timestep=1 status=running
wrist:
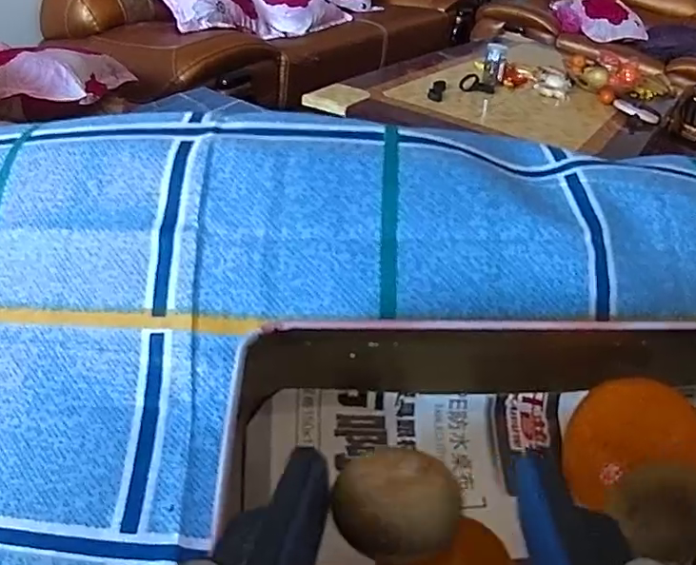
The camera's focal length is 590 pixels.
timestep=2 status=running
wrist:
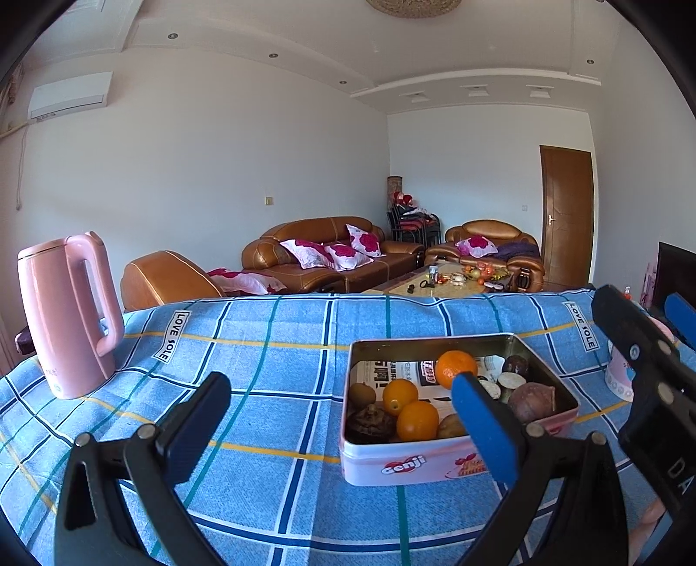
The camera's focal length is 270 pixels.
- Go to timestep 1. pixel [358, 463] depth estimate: 10.9 centimeters
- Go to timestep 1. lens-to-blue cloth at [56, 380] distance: 18.1 centimeters
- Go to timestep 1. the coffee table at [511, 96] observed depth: 148.7 centimeters
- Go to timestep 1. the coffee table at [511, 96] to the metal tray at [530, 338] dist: 147.6 centimeters
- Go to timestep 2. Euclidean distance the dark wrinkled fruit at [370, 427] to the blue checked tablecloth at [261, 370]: 16.3 centimeters
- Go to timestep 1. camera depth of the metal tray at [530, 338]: 16.3 centimeters
